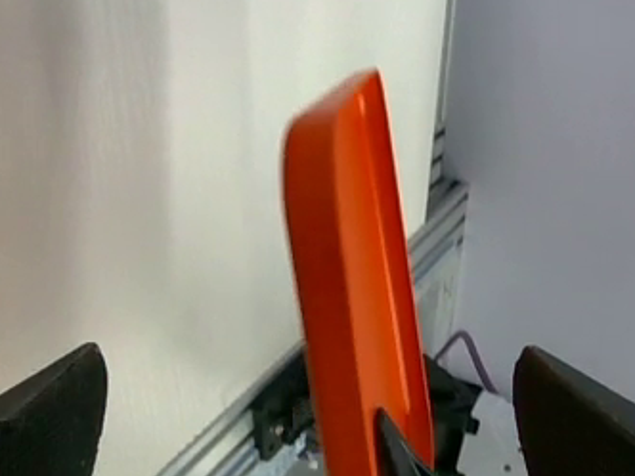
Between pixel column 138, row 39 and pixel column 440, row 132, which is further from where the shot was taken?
pixel column 440, row 132
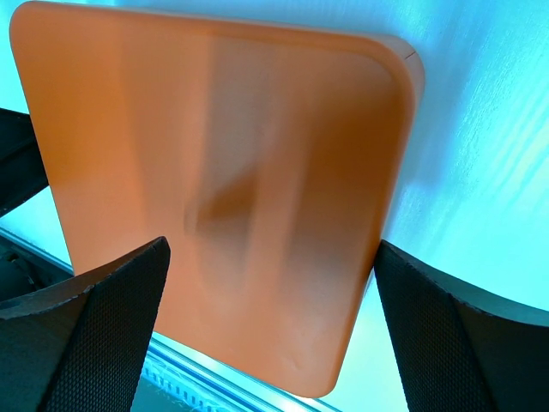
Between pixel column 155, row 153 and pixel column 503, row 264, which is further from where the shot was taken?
pixel column 503, row 264
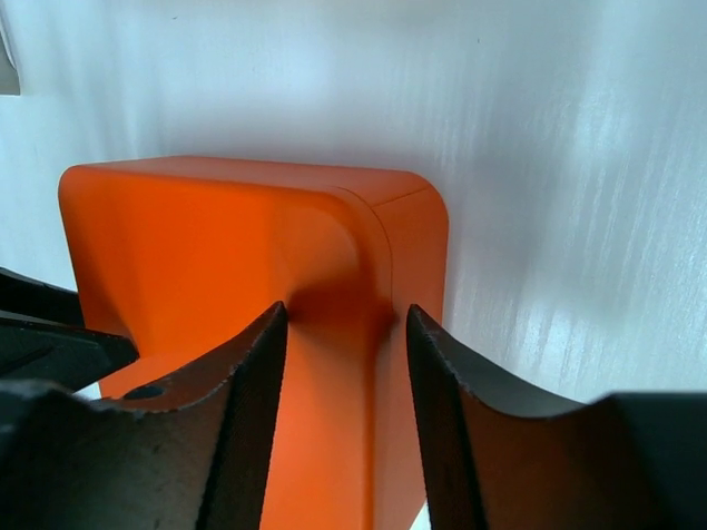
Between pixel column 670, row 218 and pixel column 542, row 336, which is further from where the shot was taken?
pixel column 542, row 336
